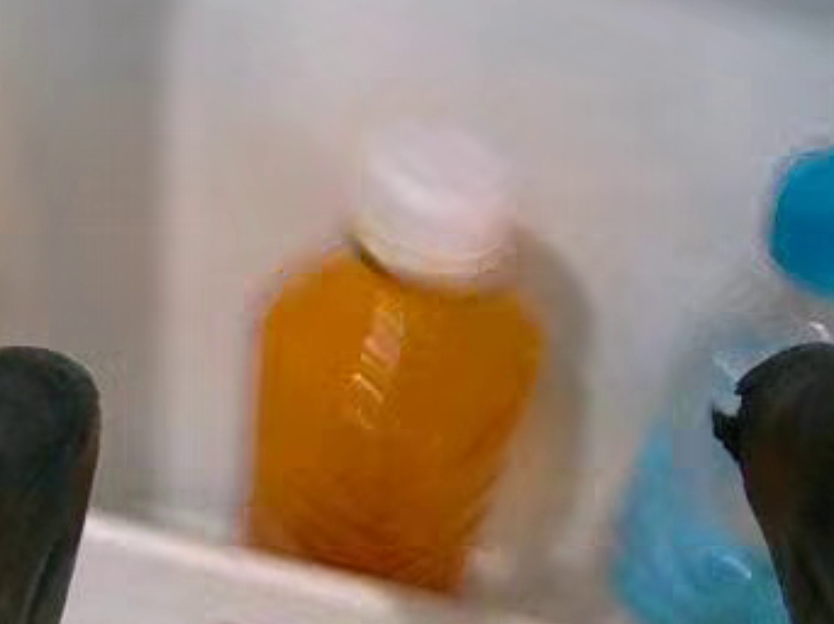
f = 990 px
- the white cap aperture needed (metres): 0.032
